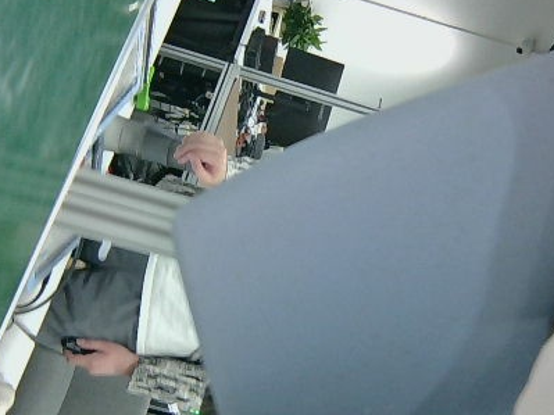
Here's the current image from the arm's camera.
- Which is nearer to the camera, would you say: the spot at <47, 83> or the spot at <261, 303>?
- the spot at <261, 303>
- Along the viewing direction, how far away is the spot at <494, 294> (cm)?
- about 11.4cm
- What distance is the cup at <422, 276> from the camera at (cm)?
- about 13.7cm
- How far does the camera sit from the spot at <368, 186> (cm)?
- about 13.9cm
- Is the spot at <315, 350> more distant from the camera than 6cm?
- yes
